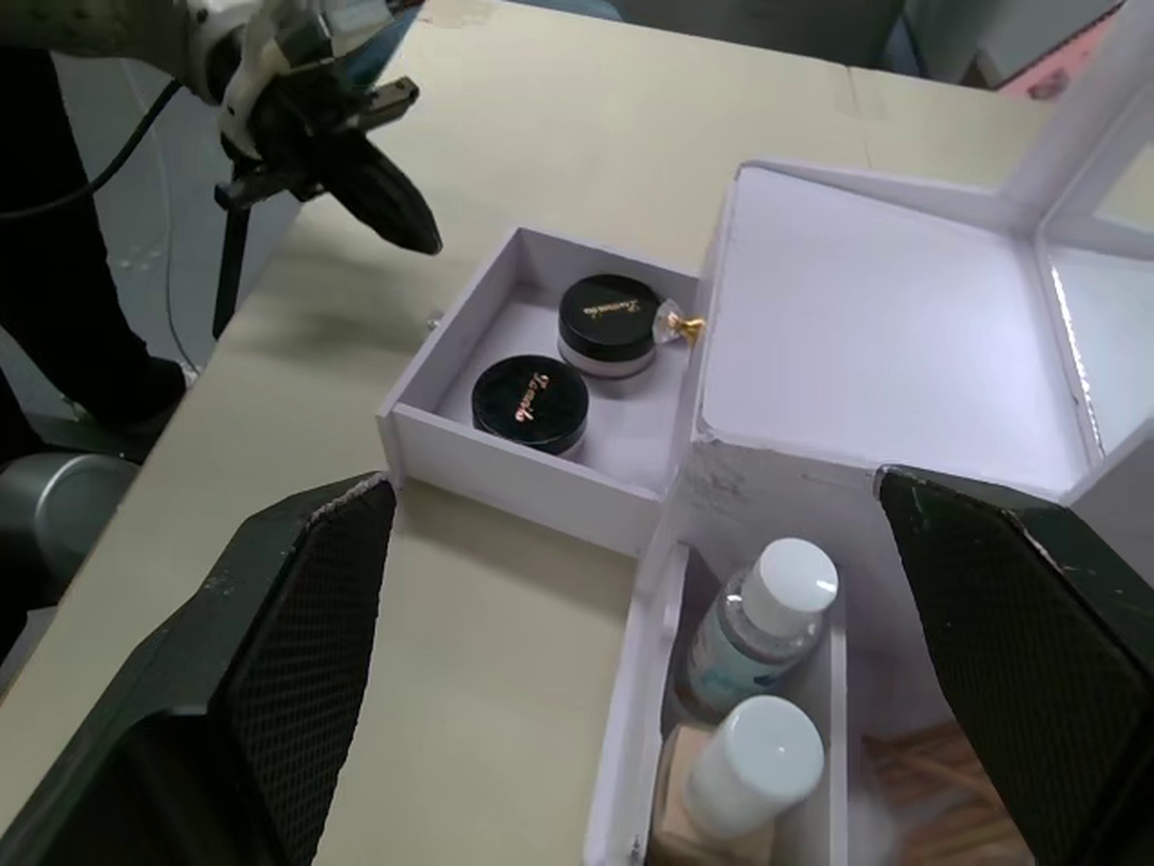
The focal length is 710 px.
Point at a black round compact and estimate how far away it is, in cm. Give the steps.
Position in the image: (531, 401)
Opposite edges: (477, 383), (587, 417)
Apparent span = sqrt((587 - 477)**2 + (417 - 383)**2) = 115 px
Physical span ~ 5.3 cm
Distance from the camera = focal length * physical span / apparent span = 710 * 5.3 / 115 = 32.7 cm
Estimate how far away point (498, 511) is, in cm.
33.5
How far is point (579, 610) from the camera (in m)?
0.31
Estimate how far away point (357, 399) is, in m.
0.36
